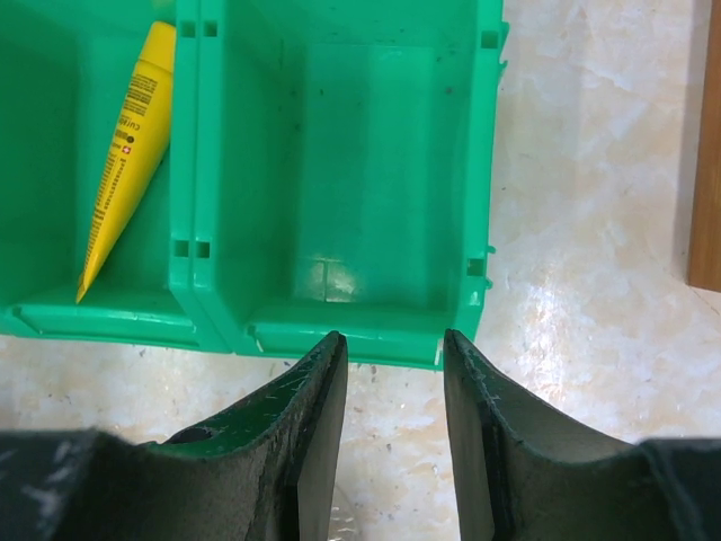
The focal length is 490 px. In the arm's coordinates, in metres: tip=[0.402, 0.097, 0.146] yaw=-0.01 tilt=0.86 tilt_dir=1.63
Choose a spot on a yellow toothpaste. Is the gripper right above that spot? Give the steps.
Yellow toothpaste: pixel (140, 138)
Going straight down, the gripper lands at: (414, 310)
Gap right in the picture ~ -0.138 m
Gap up in the picture ~ 0.088 m
Picture right, in the arm's axes = (cos(yaw), sin(yaw)) = (cos(-0.01), sin(-0.01)) = (1.000, -0.010)
Picture up, in the arm's axes = (-sin(yaw), cos(yaw)) = (0.010, 1.000)
Move = gap right * picture right + gap up * picture up = -0.138 * (1.000, -0.010) + 0.088 * (0.010, 1.000) = (-0.137, 0.089) m
Target = tip + move = (0.402, 0.097) + (-0.137, 0.089) = (0.265, 0.186) m
Distance to move = sqrt((-0.137)**2 + 0.089**2) = 0.163 m
Lined up (within 0.02 m)? 0.163 >= 0.02, so no
